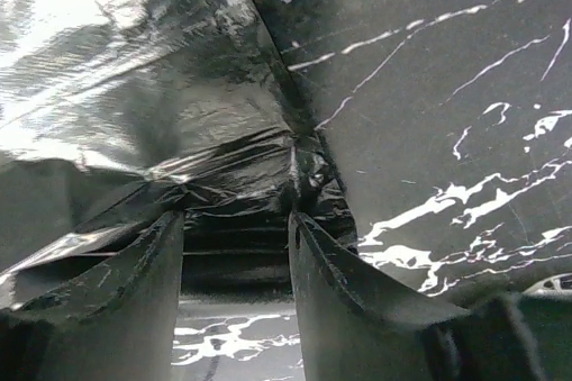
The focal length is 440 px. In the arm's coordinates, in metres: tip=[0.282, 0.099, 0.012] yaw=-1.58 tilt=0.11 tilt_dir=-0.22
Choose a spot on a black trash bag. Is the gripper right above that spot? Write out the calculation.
Black trash bag: pixel (84, 81)
Where the gripper would land: (237, 210)
Error right in the image ≈ -0.040 m
Error up in the image ≈ 0.055 m
Image right, in the arm's axes = (cos(yaw), sin(yaw)) = (cos(-1.58), sin(-1.58)) = (-0.009, -1.000)
Image up, in the arm's axes = (-sin(yaw), cos(yaw)) = (1.000, -0.009)
Move = error right × image right + error up × image up = -0.040 × (-0.009, -1.000) + 0.055 × (1.000, -0.009) = (0.055, 0.040) m
Goal = tip + move = (0.282, 0.099) + (0.055, 0.040) = (0.337, 0.139) m
Length of the move = √(0.055² + 0.040²) = 0.068 m
Lined up (within 0.02 m)? 0.068 ≥ 0.02, so no
